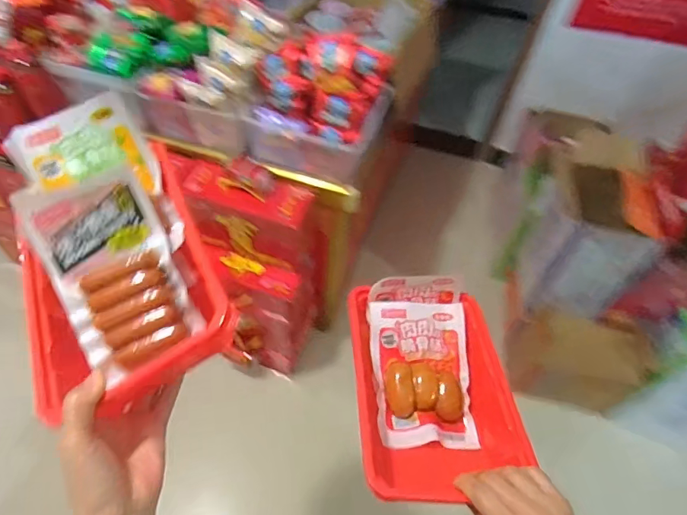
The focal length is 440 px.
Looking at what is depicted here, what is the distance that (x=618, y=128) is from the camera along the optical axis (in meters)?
1.88

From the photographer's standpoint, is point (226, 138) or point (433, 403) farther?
point (226, 138)

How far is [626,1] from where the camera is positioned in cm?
163.4

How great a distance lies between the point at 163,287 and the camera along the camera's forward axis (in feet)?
1.16

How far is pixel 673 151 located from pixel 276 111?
1.52 meters

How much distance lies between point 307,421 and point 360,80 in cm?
99.6

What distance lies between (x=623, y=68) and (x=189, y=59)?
1.59 metres

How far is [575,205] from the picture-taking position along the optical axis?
1.24 meters

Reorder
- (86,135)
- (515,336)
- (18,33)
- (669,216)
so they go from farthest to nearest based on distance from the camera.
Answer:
1. (515,336)
2. (669,216)
3. (18,33)
4. (86,135)

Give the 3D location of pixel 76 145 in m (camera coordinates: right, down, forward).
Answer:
(-0.261, -0.109, 0.409)

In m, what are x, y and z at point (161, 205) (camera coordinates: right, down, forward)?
(-0.179, -0.052, 0.420)

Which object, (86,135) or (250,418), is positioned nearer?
(86,135)

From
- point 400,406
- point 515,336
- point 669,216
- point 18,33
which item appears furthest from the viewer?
point 515,336

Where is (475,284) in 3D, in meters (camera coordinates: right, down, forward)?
(0.543, 0.112, 1.933)

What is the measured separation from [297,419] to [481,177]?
3.884ft

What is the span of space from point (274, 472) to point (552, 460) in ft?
3.27

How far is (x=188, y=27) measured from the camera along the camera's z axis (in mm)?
1070

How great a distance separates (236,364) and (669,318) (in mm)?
1260

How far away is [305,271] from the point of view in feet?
4.00

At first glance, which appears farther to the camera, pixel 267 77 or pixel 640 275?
pixel 640 275

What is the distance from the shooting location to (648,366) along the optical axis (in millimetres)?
1378

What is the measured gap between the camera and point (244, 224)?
108.9 centimetres

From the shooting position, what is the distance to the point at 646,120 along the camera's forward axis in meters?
1.78
